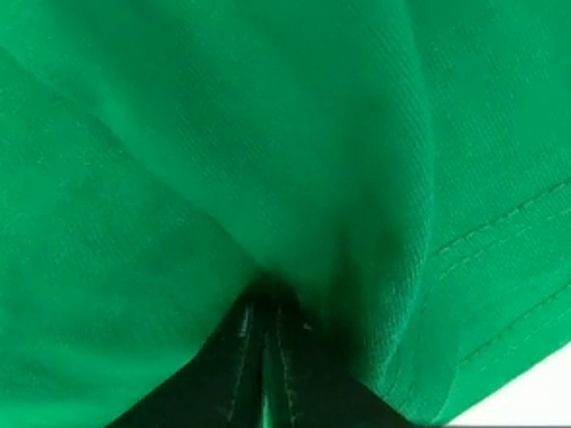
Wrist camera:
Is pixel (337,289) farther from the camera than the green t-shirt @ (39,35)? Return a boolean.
True
